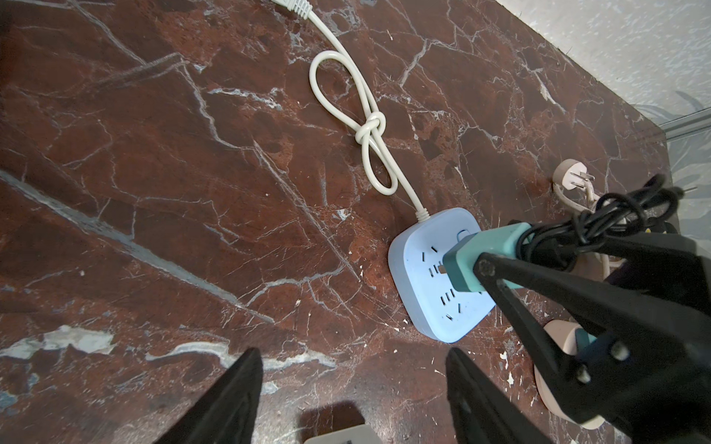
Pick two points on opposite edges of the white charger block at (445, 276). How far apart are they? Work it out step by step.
Actual size ≈ 9.9 cm
Edge pixels: (423, 222), (469, 331)
Size in pixels = √((469 - 423)² + (331 - 222)²) = 118 px
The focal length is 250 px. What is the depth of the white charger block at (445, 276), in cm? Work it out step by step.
Depth = focal length × actual size / size in pixels = 250 × 9.9 / 118 = 21.0 cm
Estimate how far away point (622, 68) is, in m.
0.48
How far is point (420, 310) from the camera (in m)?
0.21
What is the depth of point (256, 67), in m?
0.21
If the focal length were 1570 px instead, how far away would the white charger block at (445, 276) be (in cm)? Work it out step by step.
Depth = focal length × actual size / size in pixels = 1570 × 9.9 / 118 = 131.7 cm
